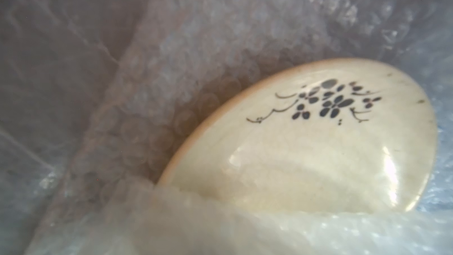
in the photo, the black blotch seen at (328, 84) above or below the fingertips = above
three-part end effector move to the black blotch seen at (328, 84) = right: 0.055 metres / up: 0.059 metres / forward: 0.025 metres
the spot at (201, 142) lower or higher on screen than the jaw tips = higher
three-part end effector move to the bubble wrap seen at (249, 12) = right: 0.014 metres / up: 0.088 metres / forward: 0.020 metres
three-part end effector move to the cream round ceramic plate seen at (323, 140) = right: 0.064 metres / up: 0.024 metres / forward: 0.031 metres
